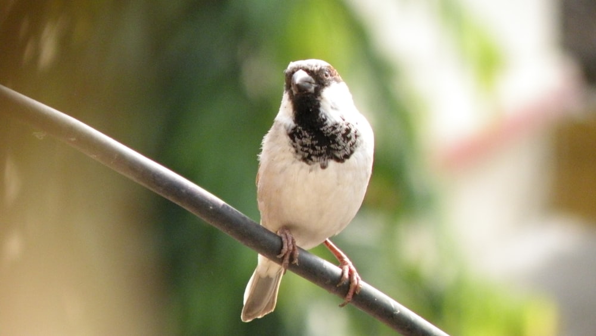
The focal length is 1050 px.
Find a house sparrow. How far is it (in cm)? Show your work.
Position in the image: (309, 176)
Edge pixels: (270, 312), (331, 67)
Size in pixels = sqrt((331 - 270)^2 + (312 - 67)^2) = 252 px
True size: about 12.8 cm
Depth = focal length * true size / size in pixels = 1050 * 12.8 / 252 = 53.3 cm
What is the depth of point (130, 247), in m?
0.601
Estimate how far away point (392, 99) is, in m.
0.732
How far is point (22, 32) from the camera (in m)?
0.438
